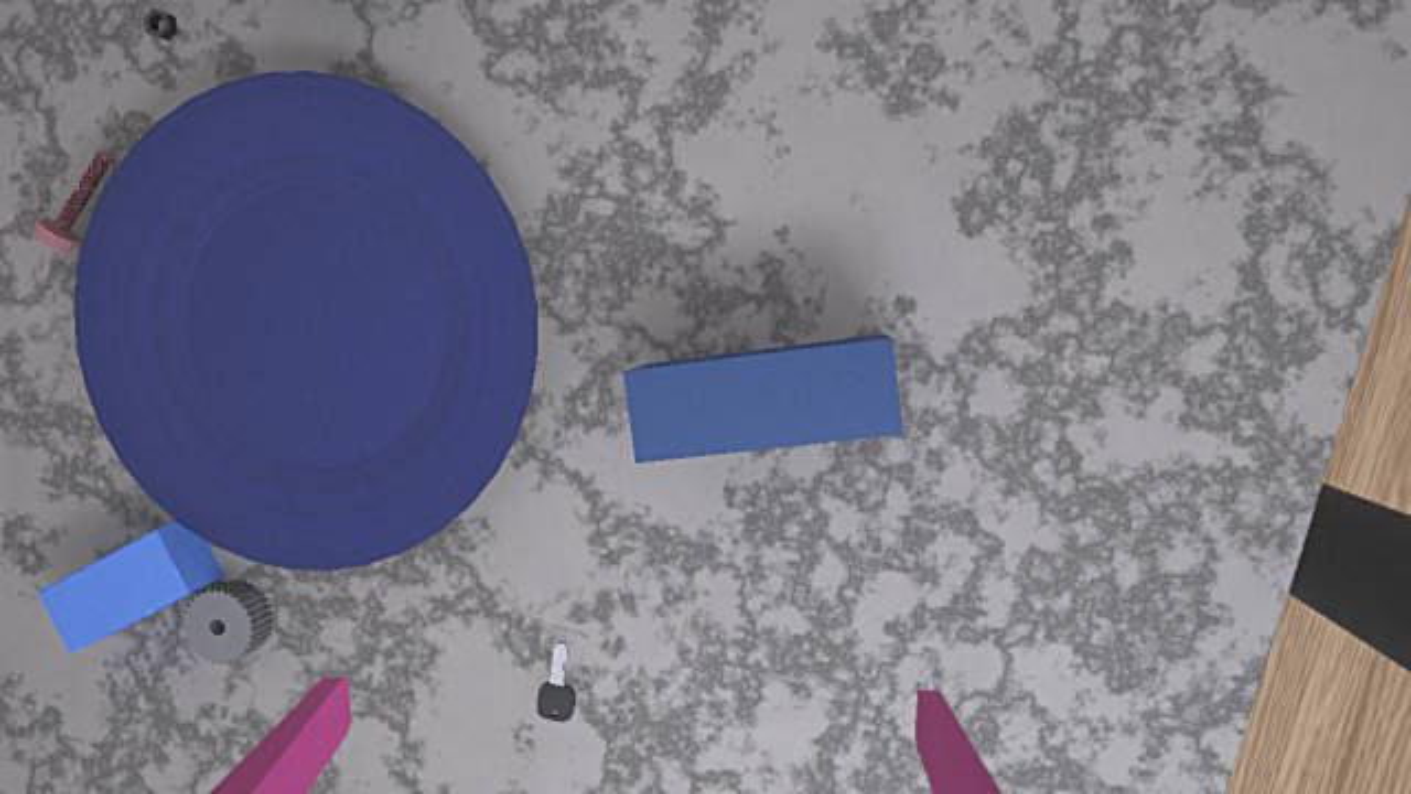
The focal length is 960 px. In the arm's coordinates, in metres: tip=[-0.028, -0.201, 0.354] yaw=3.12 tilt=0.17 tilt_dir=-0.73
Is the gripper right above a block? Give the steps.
Block: pixel (763, 400)
Where the gripper would land: (778, 425)
Error right in the picture: about -0.006 m
Error up in the picture: about 0.010 m
Picture right, in the arm's axes = (cos(yaw), sin(yaw)) = (cos(3.12), sin(3.12)) = (-1.000, 0.022)
Picture up, in the arm's axes = (-sin(yaw), cos(yaw)) = (-0.022, -1.000)
Move = error right * picture right + error up * picture up = -0.006 * (-1.000, 0.022) + 0.010 * (-0.022, -1.000) = (0.006, -0.010) m
Target = tip + move = (-0.028, -0.201) + (0.006, -0.010) = (-0.022, -0.211) m
Distance to move = sqrt(0.006^2 + (-0.010)^2) = 0.012 m
Lined up (within 0.02 m)? 0.012 < 0.02, so yes
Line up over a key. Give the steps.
Key: pixel (556, 689)
Where the gripper would land: (778, 425)
Error right in the picture: about -0.112 m
Error up in the picture: about -0.144 m
Picture right, in the arm's axes = (cos(yaw), sin(yaw)) = (cos(3.12), sin(3.12)) = (-1.000, 0.022)
Picture up, in the arm's axes = (-sin(yaw), cos(yaw)) = (-0.022, -1.000)
Move = error right * picture right + error up * picture up = -0.112 * (-1.000, 0.022) + (-0.144) * (-0.022, -1.000) = (0.115, 0.142) m
Target = tip + move = (-0.028, -0.201) + (0.115, 0.142) = (0.087, -0.059) m
Distance to move = sqrt(0.115^2 + 0.142^2) = 0.183 m
Lined up already (within 0.02 m)? 0.183 >= 0.02, so no
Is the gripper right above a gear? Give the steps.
Gear: pixel (228, 620)
Where the gripper would land: (778, 425)
Error right in the picture: about -0.280 m
Error up in the picture: about -0.114 m
Picture right, in the arm's axes = (cos(yaw), sin(yaw)) = (cos(3.12), sin(3.12)) = (-1.000, 0.022)
Picture up, in the arm's axes = (-sin(yaw), cos(yaw)) = (-0.022, -1.000)
Move = error right * picture right + error up * picture up = -0.280 * (-1.000, 0.022) + (-0.114) * (-0.022, -1.000) = (0.283, 0.108) m
Target = tip + move = (-0.028, -0.201) + (0.283, 0.108) = (0.255, -0.093) m
Distance to move = sqrt(0.283^2 + 0.108^2) = 0.303 m
Lined up (within 0.02 m)? 0.303 >= 0.02, so no
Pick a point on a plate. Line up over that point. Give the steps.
Plate: pixel (305, 320)
Where the gripper would land: (778, 425)
Error right in the picture: about -0.242 m
Error up in the picture: about 0.038 m
Picture right, in the arm's axes = (cos(yaw), sin(yaw)) = (cos(3.12), sin(3.12)) = (-1.000, 0.022)
Picture up, in the arm's axes = (-sin(yaw), cos(yaw)) = (-0.022, -1.000)
Move = error right * picture right + error up * picture up = -0.242 * (-1.000, 0.022) + 0.038 * (-0.022, -1.000) = (0.241, -0.043) m
Target = tip + move = (-0.028, -0.201) + (0.241, -0.043) = (0.213, -0.244) m
Distance to move = sqrt(0.241^2 + (-0.043)^2) = 0.245 m
Lined up already (within 0.02 m)? 0.245 >= 0.02, so no
